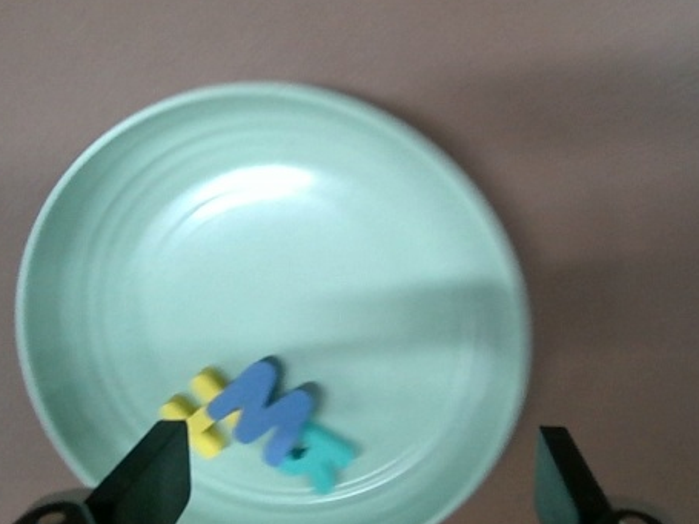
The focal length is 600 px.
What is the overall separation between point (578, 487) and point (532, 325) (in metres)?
0.132

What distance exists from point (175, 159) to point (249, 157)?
29 mm

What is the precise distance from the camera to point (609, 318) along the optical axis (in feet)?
0.791

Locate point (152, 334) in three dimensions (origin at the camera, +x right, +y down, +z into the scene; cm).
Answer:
(-8.4, 3.1, 26.7)

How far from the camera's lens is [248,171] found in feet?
0.793

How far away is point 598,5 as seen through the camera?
0.213 m

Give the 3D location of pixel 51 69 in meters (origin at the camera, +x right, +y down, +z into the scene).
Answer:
(-0.121, -0.079, 0.249)

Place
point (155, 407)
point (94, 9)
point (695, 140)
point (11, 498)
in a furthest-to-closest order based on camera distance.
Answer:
1. point (11, 498)
2. point (155, 407)
3. point (94, 9)
4. point (695, 140)

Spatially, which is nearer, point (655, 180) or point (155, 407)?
point (655, 180)

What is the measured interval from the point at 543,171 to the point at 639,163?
1.50 inches

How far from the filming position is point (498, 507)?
0.269 m

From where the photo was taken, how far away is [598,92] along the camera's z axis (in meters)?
0.220

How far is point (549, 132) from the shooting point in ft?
0.743

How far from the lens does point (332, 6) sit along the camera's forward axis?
227mm

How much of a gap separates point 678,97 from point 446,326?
0.420 ft

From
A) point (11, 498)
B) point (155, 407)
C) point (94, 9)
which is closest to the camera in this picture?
point (94, 9)

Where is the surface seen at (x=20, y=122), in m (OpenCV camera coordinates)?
(-0.136, -0.058, 0.256)

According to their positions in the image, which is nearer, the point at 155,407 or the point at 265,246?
the point at 265,246

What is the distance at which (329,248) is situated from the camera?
0.808ft

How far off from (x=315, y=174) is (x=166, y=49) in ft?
0.255

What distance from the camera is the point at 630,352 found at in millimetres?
243

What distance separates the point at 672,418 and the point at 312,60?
213mm

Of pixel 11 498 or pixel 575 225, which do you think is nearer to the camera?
pixel 575 225
